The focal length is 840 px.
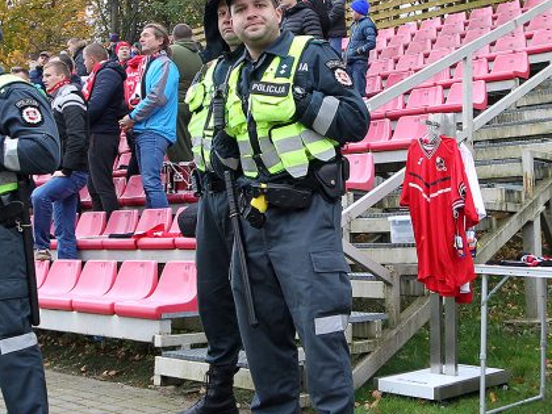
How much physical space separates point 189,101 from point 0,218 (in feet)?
3.49

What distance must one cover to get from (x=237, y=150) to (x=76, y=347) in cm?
454

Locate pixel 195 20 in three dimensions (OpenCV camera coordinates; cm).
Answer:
(-221, -514, 2349)

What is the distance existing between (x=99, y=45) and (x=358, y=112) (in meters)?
6.74

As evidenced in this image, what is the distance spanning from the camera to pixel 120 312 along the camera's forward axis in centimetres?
613

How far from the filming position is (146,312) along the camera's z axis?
5.86m

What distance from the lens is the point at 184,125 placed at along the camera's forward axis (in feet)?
28.3

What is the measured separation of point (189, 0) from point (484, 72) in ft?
49.1

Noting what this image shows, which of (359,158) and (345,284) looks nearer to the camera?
(345,284)

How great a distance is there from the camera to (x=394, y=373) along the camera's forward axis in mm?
5744

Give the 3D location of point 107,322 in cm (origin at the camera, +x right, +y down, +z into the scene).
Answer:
(-126, 87, 635)

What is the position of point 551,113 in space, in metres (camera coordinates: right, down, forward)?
(2.51, -0.85, 7.55)

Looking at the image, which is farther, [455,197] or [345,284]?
[455,197]

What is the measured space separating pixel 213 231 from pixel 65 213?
4.20 meters

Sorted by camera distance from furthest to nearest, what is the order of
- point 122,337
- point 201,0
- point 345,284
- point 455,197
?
point 201,0, point 122,337, point 455,197, point 345,284

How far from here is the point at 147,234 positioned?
7.67 m

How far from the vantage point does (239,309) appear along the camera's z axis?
391 centimetres

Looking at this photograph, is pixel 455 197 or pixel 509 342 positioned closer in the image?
pixel 455 197

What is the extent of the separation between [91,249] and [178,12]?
16.4m

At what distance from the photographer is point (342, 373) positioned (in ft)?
11.6

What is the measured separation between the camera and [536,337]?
6339 millimetres

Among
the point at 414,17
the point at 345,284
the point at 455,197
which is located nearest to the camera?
the point at 345,284

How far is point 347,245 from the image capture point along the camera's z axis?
215 inches
